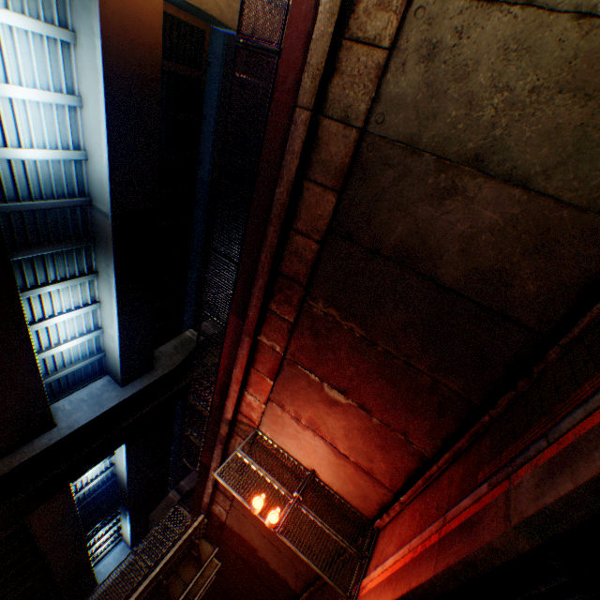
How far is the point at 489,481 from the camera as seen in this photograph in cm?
496

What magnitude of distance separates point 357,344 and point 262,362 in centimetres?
339

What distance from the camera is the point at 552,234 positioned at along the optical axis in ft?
15.7

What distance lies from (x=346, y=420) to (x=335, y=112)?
24.8 ft

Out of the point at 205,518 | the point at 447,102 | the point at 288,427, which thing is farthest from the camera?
the point at 205,518

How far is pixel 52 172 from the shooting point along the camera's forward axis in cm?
1083

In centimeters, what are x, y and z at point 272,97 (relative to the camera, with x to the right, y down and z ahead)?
(-63, -461, 682)

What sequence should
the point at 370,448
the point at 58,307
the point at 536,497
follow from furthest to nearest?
the point at 58,307
the point at 370,448
the point at 536,497

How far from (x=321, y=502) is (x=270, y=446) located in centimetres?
253

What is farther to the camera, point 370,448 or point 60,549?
point 60,549

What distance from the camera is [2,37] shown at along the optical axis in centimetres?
833

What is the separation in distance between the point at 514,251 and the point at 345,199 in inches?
127

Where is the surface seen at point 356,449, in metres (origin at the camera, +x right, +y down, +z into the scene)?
(1.64, 4.33, 8.68)

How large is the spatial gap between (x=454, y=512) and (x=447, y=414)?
193cm

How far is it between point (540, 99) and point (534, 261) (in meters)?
2.38

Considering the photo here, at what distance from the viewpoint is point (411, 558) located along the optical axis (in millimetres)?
6059

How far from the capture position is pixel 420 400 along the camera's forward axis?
23.2 ft

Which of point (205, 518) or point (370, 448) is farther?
point (205, 518)

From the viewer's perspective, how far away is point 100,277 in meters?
14.1

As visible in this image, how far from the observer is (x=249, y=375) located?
10000mm

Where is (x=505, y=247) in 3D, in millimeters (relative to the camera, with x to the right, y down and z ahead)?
(3534, -910, 5152)

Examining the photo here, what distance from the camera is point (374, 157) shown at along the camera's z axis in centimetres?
574

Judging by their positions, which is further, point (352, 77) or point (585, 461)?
point (352, 77)
